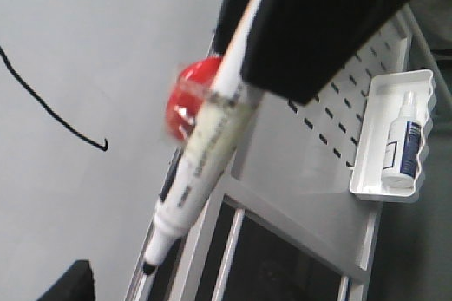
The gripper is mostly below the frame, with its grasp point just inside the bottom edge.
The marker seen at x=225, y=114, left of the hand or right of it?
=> right
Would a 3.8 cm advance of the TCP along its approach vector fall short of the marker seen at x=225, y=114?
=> nope
